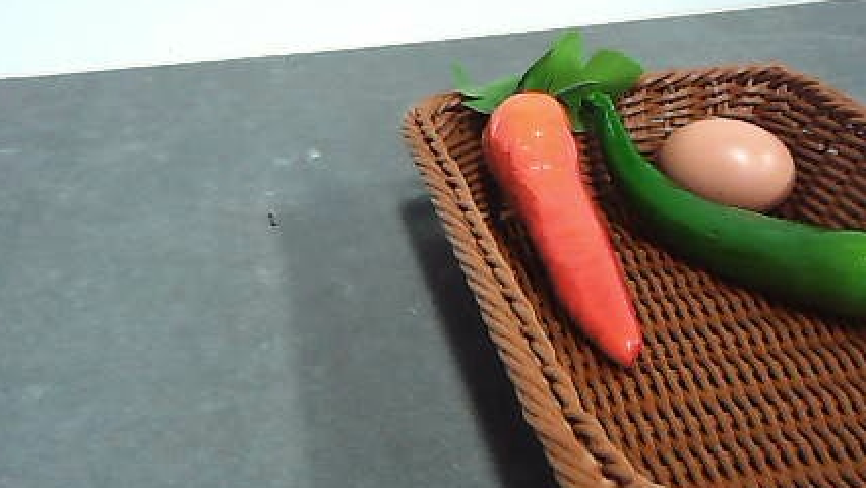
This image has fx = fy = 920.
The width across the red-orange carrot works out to 2.9 cm.
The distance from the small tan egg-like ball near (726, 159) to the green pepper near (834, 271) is 9.1 cm.
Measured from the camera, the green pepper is 33.7 cm away.
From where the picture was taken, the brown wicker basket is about 29.5 cm away.
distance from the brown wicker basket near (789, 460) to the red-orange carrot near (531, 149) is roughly 16.3 cm
